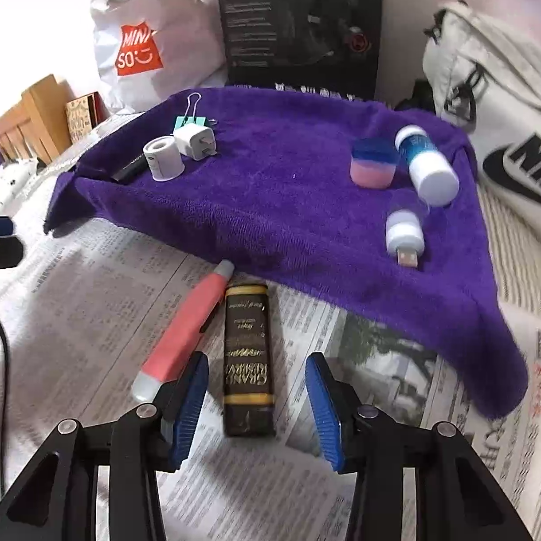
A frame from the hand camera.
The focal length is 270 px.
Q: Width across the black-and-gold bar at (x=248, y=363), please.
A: About 2.2 cm.
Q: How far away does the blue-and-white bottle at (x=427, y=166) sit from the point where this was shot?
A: About 15.2 cm.
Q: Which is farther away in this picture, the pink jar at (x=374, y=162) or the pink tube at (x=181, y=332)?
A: The pink jar.
